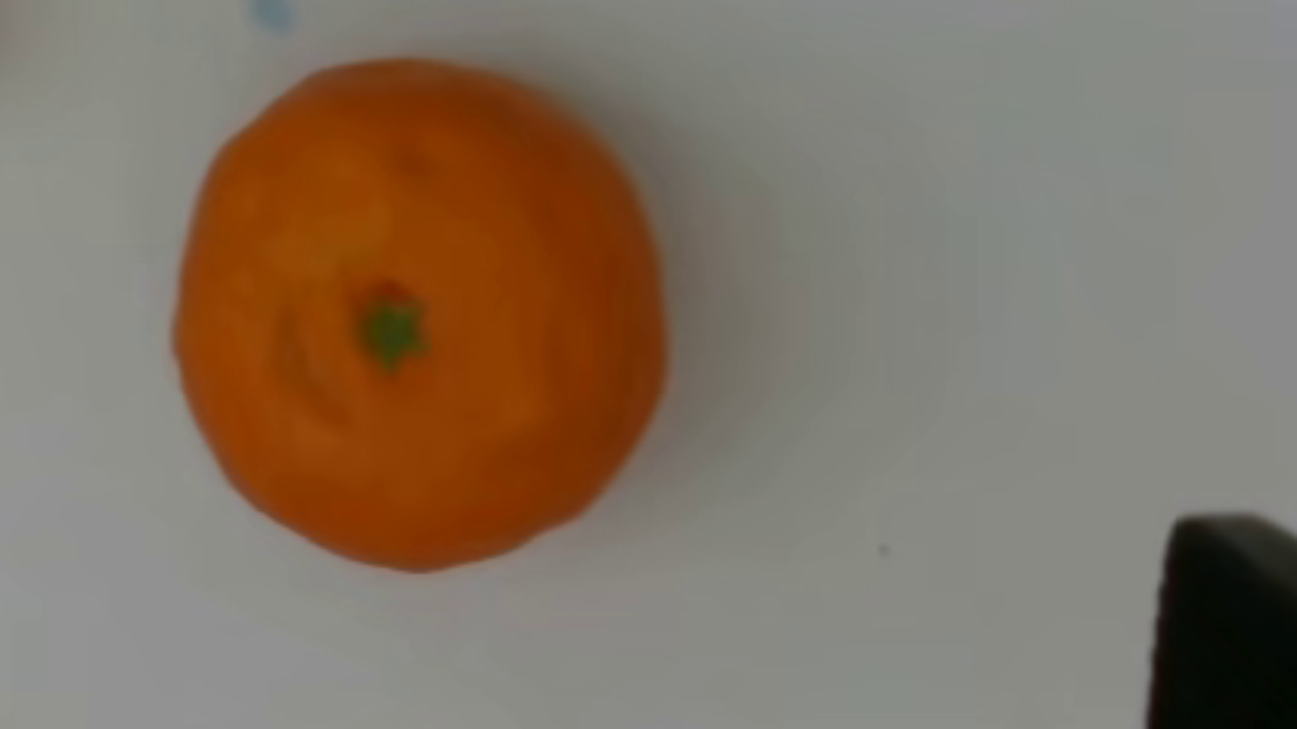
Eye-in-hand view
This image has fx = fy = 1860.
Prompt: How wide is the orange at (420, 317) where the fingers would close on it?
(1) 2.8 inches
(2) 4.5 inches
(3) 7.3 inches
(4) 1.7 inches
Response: (1)

